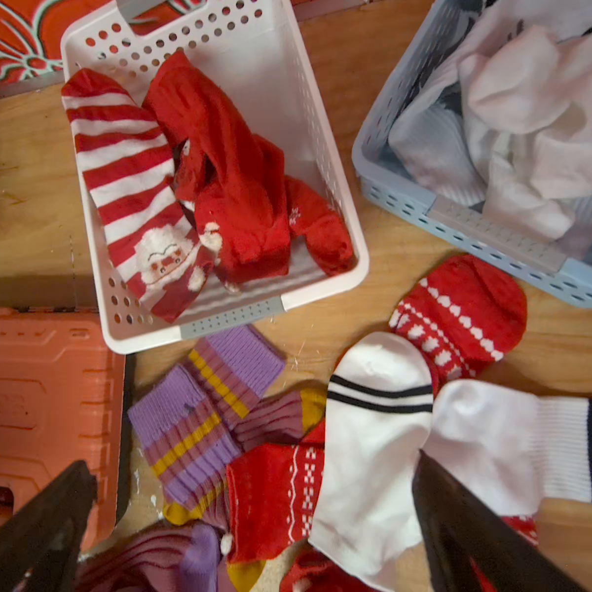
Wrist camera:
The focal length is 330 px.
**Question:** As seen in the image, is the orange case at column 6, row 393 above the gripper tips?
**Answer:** Yes

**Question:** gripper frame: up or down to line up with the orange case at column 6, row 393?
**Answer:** Down

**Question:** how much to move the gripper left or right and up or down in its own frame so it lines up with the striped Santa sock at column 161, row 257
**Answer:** 3in left and 1in down

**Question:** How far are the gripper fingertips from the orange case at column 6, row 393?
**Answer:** Roughly 13in

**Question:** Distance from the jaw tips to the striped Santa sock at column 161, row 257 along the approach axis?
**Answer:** Roughly 9in

